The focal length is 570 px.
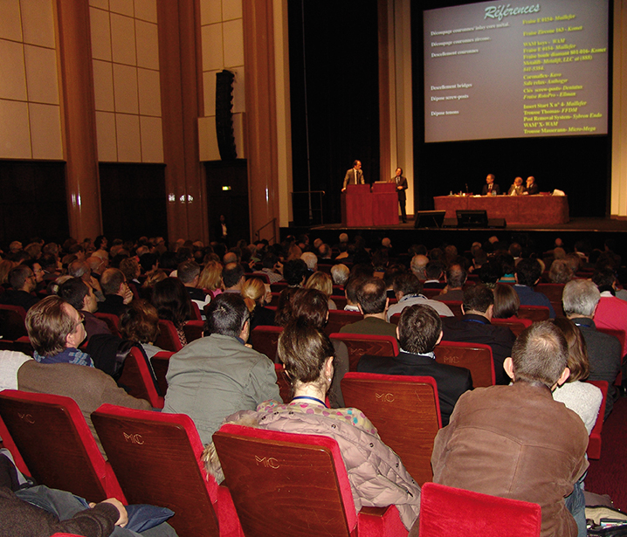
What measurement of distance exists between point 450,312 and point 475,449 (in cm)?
221

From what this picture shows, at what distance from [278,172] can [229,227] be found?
1770 mm

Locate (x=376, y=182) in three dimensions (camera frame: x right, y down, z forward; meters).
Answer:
(1.29, -1.74, 11.62)

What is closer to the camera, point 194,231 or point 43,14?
point 43,14

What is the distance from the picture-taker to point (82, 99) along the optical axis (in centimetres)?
1066

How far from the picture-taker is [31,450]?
6.53ft

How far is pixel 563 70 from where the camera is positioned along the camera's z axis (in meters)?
11.4

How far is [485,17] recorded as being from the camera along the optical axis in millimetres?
11852

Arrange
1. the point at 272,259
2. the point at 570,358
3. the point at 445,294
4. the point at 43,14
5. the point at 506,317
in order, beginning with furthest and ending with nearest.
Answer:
the point at 43,14 > the point at 272,259 > the point at 445,294 > the point at 506,317 > the point at 570,358

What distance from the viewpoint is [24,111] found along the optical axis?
10016 mm

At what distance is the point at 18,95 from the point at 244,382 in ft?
32.1

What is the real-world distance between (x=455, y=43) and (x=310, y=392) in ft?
39.8

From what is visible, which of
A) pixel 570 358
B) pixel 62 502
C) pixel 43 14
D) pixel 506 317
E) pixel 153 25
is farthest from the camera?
pixel 153 25

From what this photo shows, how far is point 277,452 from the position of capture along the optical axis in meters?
1.49

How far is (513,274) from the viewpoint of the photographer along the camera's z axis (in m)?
5.12

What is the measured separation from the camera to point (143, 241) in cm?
901

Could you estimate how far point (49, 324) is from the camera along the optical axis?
2.37 meters

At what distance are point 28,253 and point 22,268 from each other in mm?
2051

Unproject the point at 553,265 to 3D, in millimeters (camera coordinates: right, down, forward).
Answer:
(2138, -31, 5082)

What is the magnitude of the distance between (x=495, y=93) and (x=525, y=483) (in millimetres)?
11892

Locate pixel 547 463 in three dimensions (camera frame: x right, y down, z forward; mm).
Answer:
(619, 516, 1509)

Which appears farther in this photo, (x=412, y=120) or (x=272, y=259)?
(x=412, y=120)

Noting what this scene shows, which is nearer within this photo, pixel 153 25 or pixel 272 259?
pixel 272 259
